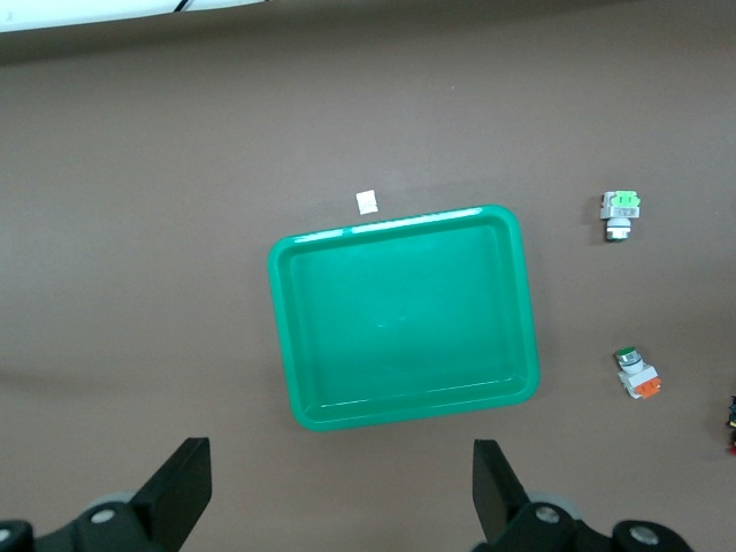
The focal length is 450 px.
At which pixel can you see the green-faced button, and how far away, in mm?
[621, 213], 575 mm

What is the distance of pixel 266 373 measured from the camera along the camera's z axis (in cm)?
63.2

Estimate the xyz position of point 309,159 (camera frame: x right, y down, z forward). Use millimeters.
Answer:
(-83, -164, 602)

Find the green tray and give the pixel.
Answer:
[403,315]

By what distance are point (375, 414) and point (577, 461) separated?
0.297 meters

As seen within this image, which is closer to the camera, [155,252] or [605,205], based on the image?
[605,205]

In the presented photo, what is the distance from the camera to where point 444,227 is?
594 mm

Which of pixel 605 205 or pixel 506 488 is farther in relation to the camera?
pixel 605 205

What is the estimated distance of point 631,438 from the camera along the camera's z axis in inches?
24.47

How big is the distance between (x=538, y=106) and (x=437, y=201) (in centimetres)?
18.1

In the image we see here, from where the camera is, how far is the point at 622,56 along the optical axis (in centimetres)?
57.5

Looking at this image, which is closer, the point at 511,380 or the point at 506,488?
the point at 506,488

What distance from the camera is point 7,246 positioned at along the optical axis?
24.75 inches

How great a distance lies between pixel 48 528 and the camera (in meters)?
0.666

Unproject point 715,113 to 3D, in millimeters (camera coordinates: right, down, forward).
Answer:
(449, -219, 576)

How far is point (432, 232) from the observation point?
1.978ft

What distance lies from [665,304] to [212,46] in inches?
27.76

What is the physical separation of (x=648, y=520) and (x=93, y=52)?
101.0cm

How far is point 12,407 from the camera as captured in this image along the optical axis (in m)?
0.652
